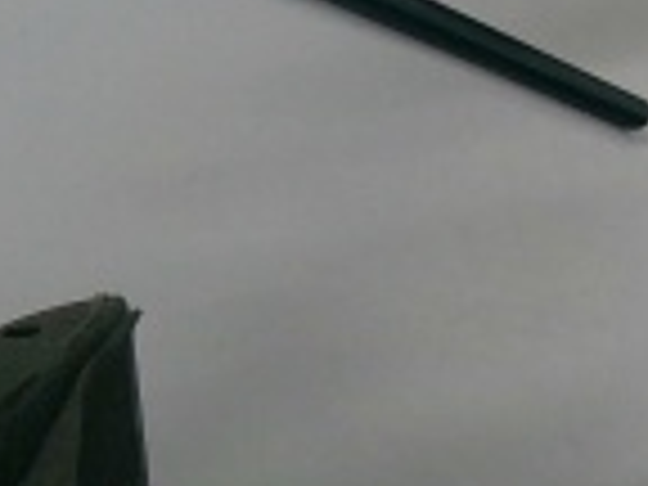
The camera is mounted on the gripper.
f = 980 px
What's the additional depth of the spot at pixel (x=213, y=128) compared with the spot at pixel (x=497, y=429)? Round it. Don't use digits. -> Two centimetres
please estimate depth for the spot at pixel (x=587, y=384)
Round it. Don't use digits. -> Fourteen centimetres
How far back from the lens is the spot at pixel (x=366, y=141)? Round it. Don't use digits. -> Sixteen centimetres
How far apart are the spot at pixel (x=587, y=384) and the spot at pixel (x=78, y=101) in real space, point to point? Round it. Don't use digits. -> Nine centimetres
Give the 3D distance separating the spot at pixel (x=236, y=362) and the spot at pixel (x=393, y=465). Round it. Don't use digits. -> Three centimetres
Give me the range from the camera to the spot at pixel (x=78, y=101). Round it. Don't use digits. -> Sixteen centimetres
